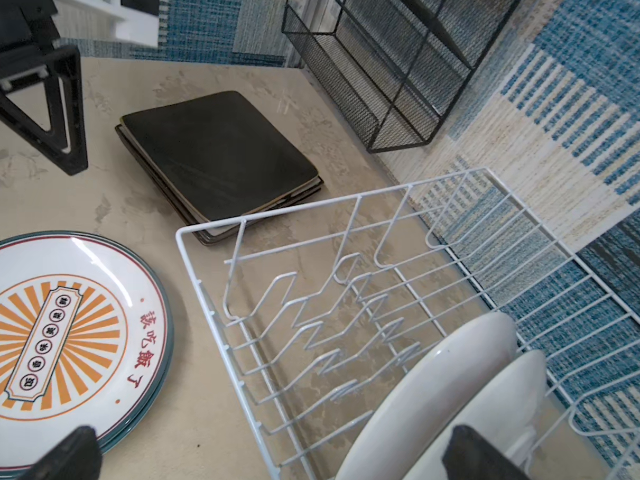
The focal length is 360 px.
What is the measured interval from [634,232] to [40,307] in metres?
0.616

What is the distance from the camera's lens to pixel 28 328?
0.280 m

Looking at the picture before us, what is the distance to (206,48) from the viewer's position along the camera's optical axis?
727 mm

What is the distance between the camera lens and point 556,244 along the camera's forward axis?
1.634ft

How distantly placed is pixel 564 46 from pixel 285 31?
0.429m

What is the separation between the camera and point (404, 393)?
21.3 cm

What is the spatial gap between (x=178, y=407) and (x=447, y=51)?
549mm

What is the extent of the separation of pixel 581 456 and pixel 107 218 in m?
0.602

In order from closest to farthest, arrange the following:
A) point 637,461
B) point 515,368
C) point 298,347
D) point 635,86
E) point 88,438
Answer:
point 88,438 → point 515,368 → point 298,347 → point 635,86 → point 637,461

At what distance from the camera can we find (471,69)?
1.661ft

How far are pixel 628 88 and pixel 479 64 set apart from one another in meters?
0.154

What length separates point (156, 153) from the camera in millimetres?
417

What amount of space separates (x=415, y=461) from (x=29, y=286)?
345 mm

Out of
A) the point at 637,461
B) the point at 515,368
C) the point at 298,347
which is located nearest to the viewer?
the point at 515,368

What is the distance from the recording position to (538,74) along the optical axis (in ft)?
1.615

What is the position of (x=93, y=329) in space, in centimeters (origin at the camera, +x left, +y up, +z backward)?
(20.8, -7.7, -30.1)

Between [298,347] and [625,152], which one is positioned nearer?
[298,347]

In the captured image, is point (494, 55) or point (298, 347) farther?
point (494, 55)

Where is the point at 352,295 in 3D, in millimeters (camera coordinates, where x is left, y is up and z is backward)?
(-38, -66, -456)

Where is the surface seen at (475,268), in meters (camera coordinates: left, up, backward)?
(-0.231, -0.042, -0.580)

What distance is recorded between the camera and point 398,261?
1.727ft

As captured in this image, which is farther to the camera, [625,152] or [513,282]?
[513,282]

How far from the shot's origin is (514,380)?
0.228m
